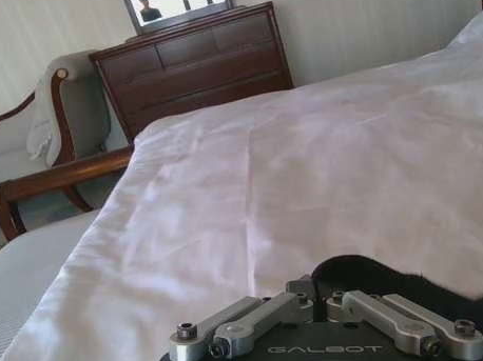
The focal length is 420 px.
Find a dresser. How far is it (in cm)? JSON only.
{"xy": [223, 57], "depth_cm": 255.2}
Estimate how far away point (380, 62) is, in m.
3.143
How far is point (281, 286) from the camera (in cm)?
38.4
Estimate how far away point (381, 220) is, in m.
0.456
